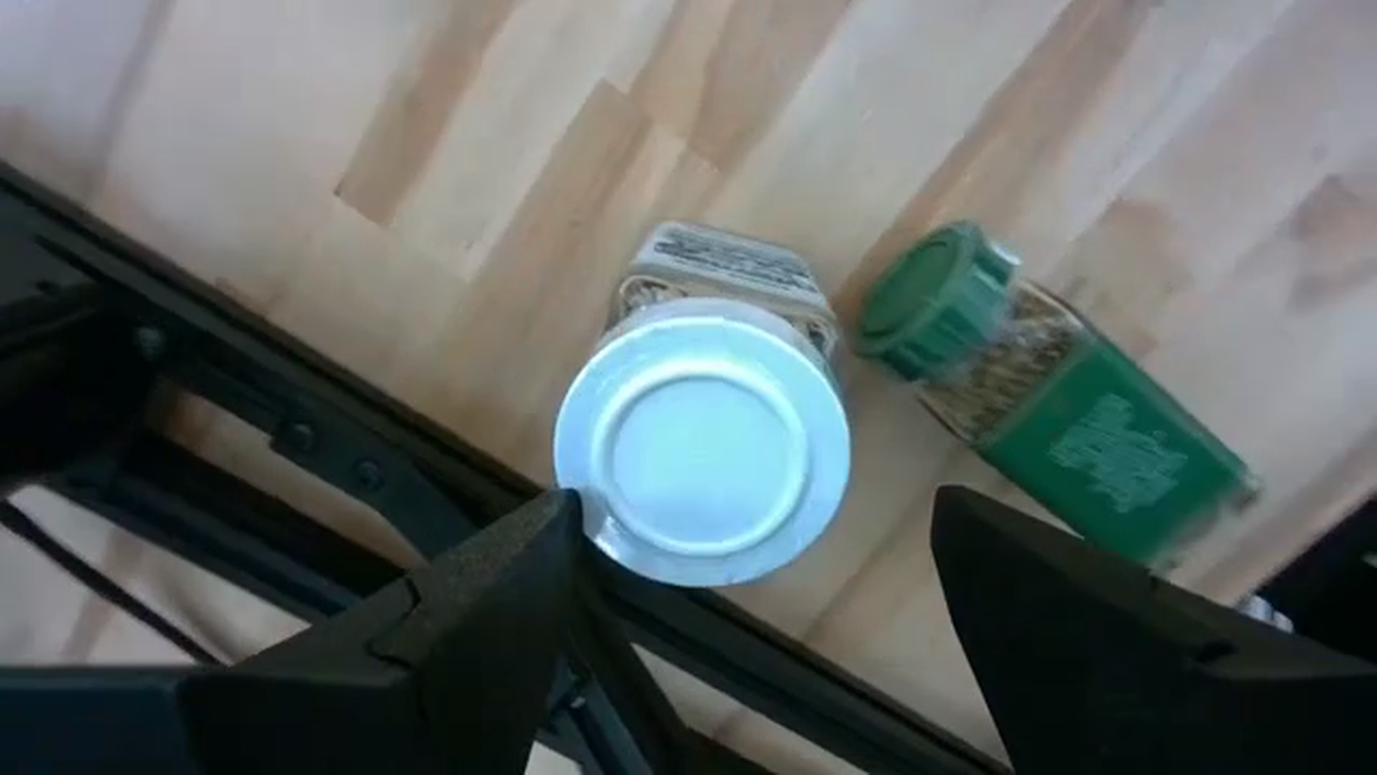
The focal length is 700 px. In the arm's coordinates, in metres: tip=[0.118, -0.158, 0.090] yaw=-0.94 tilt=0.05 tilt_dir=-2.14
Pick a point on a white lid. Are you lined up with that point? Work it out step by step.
White lid: pixel (700, 440)
Going straight down, the gripper lands at: (758, 515)
Gap right in the picture ≈ -0.009 m
Gap up in the picture ≈ 0.013 m
Picture right, in the arm's axes = (cos(yaw), sin(yaw)) = (cos(-0.94), sin(-0.94)) = (0.590, -0.808)
Picture up, in the arm's axes = (-sin(yaw), cos(yaw)) = (0.808, 0.590)
Move = gap right · picture right + gap up · picture up = -0.009 · (0.590, -0.808) + 0.013 · (0.808, 0.590) = (0.005, 0.015) m
Target = tip + move = (0.118, -0.158) + (0.005, 0.015) = (0.123, -0.143) m
Distance to move = √(0.005² + 0.015²) = 0.016 m
Lined up (within 0.02 m)? 0.016 < 0.02, so yes
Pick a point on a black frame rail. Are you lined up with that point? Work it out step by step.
Black frame rail: pixel (267, 384)
Going straight down, the gripper lands at: (758, 515)
Gap right in the picture ≈ -0.126 m
Gap up in the picture ≈ -0.011 m (measured parallel to the ground, though from here the point appears above the landing spot)
Picture right, in the arm's axes = (cos(yaw), sin(yaw)) = (cos(-0.94), sin(-0.94)) = (0.590, -0.808)
Picture up, in the arm's axes = (-sin(yaw), cos(yaw)) = (0.808, 0.590)
Move = gap right · picture right + gap up · picture up = -0.126 · (0.590, -0.808) + (-0.011) · (0.808, 0.590) = (-0.083, 0.095) m
Target = tip + move = (0.118, -0.158) + (-0.083, 0.095) = (0.035, -0.063) m
Distance to move = √((-0.083)² + 0.095²) = 0.126 m
Lined up (within 0.02 m)? 0.126 ≥ 0.02, so no
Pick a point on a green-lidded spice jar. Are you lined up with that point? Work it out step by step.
Green-lidded spice jar: pixel (1057, 388)
Going straight down, the gripper lands at: (758, 515)
Gap right in the picture ≈ 0.081 m
Gap up in the picture ≈ -0.006 m (measured parallel to the ground, though from here the point appears above the landing spot)
Picture right, in the arm's axes = (cos(yaw), sin(yaw)) = (cos(-0.94), sin(-0.94)) = (0.590, -0.808)
Picture up, in the arm's axes = (-sin(yaw), cos(yaw)) = (0.808, 0.590)
Move = gap right · picture right + gap up · picture up = 0.081 · (0.590, -0.808) + (-0.006) · (0.808, 0.590) = (0.043, -0.069) m
Target = tip + move = (0.118, -0.158) + (0.043, -0.069) = (0.161, -0.227) m
Distance to move = √(0.043² + (-0.069)²) = 0.081 m
Lined up (within 0.02 m)? 0.081 ≥ 0.02, so no
